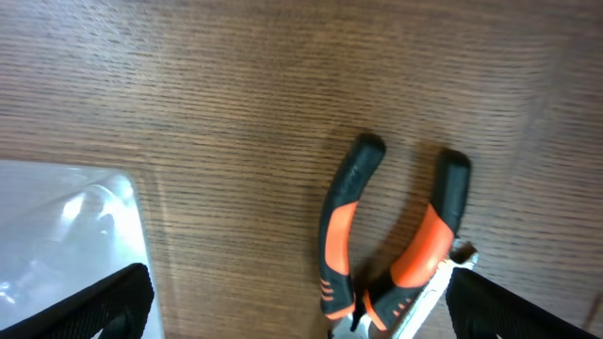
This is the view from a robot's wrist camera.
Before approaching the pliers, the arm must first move 0.041 metres right and 0.051 metres down.
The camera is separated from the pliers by 0.148 metres.
